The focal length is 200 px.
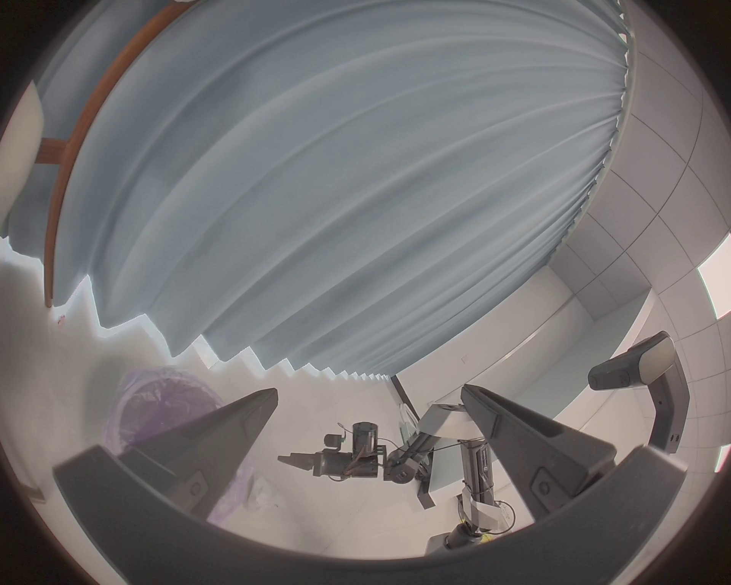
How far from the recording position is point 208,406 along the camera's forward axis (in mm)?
269

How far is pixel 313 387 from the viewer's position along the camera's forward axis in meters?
0.998

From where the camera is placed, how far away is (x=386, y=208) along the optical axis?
44.7 centimetres

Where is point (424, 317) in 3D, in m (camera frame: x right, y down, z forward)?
(0.349, 0.148, 1.137)

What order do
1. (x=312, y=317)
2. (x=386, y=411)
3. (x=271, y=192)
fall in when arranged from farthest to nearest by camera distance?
(x=386, y=411), (x=312, y=317), (x=271, y=192)

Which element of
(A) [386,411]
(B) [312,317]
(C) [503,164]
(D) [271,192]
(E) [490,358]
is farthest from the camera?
(E) [490,358]

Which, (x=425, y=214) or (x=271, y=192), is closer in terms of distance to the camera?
(x=271, y=192)

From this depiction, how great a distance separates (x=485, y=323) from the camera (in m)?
2.231

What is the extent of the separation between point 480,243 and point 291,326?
81.8 centimetres

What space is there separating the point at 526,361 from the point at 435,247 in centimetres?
239.8

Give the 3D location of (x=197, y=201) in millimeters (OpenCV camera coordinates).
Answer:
(-266, -144, 237)

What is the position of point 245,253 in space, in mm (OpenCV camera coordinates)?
(-222, -72, 329)

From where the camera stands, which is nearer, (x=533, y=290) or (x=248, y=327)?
(x=248, y=327)

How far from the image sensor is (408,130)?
0.296 m

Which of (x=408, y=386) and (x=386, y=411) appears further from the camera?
(x=408, y=386)

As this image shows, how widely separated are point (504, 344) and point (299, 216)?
266.1cm

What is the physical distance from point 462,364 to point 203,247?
2588 mm

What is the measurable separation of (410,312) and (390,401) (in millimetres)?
1361

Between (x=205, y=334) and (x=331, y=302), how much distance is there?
1.380 ft

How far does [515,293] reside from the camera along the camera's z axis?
2.204 meters

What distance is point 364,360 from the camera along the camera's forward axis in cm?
130.3

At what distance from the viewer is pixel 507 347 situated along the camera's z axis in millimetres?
2063

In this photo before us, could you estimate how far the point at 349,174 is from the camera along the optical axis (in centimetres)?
31.2
